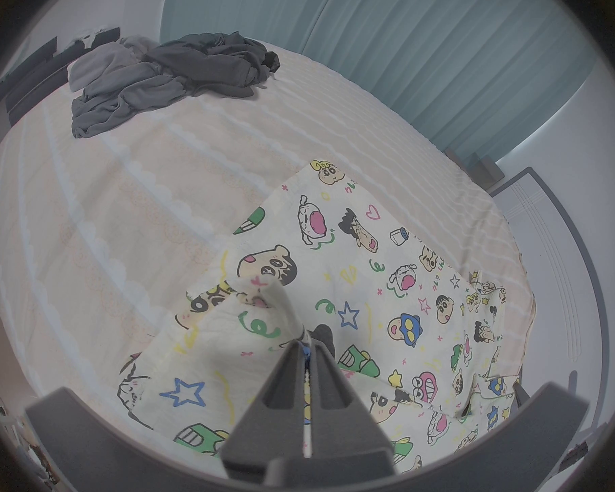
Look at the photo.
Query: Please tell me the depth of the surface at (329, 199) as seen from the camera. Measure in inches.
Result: 8.3 inches
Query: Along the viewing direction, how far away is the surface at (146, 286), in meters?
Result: 0.103 meters
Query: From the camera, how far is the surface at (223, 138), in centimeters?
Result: 19.4 centimeters
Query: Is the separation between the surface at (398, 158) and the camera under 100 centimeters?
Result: yep
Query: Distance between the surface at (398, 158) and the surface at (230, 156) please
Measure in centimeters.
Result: 41.2 centimeters
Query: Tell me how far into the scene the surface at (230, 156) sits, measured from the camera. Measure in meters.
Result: 0.186 meters
